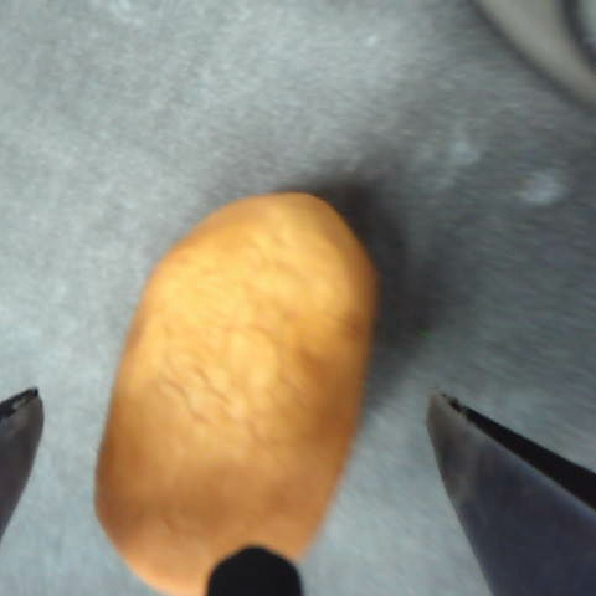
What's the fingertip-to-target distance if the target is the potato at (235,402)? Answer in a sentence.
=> Distance from the claw tips to the potato at (235,402) is estimated at 1.0 in.
